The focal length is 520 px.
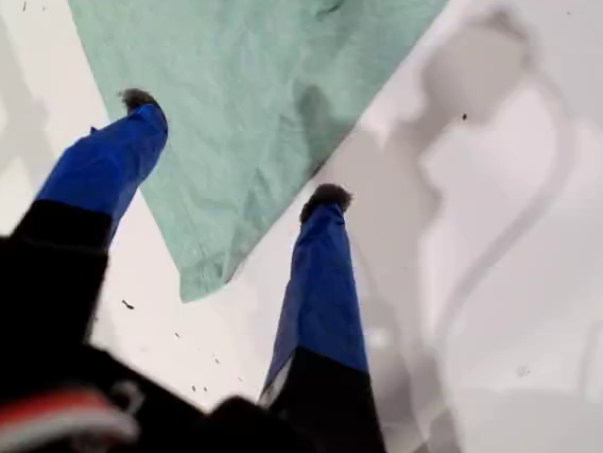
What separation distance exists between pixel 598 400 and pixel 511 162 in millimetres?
127

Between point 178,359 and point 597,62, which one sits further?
point 178,359

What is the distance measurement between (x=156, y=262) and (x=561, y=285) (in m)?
0.252

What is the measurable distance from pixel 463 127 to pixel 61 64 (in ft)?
0.947

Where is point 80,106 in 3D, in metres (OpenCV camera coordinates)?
(-0.160, -0.086, 0.381)

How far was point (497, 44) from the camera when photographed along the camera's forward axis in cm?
25.7

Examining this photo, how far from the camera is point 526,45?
0.252 m

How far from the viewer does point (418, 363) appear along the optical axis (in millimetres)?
296

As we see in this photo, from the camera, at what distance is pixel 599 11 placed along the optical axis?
238 mm

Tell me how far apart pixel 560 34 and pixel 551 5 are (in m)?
0.014

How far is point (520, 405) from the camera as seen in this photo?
0.278 meters

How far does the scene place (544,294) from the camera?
10.37 inches

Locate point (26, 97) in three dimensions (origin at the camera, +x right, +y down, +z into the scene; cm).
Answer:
(-20.7, -9.7, 39.6)

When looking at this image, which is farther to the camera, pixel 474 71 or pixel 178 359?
pixel 178 359

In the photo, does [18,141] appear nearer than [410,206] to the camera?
No

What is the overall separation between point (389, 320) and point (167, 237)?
6.27 inches

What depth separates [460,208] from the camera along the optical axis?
274 millimetres

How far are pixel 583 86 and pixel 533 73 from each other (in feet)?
0.074

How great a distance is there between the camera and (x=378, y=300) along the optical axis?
0.991ft

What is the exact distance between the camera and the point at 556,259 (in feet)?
0.849

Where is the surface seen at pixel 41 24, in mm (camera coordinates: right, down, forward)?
(-187, -145, 382)
